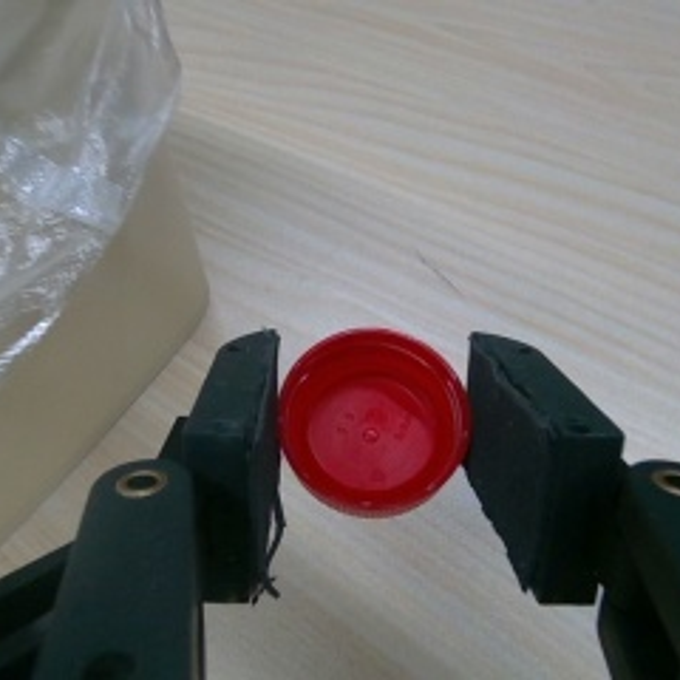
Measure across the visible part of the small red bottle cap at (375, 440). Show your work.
Physical size ≈ 2.8 cm
Edges: (375, 330), (375, 514)
Apparent size = 514 − 330 = 184 px
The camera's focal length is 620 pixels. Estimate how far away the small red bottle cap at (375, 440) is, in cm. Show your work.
Depth = focal length × physical size ÷ apparent size = 620 × 2.8 ÷ 184 = 9.4 cm
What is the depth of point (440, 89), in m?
0.27
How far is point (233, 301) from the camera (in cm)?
20.7
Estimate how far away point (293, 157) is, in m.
0.25
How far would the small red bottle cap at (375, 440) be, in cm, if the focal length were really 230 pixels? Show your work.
Depth = focal length × physical size ÷ apparent size = 230 × 2.8 ÷ 184 = 3.5 cm
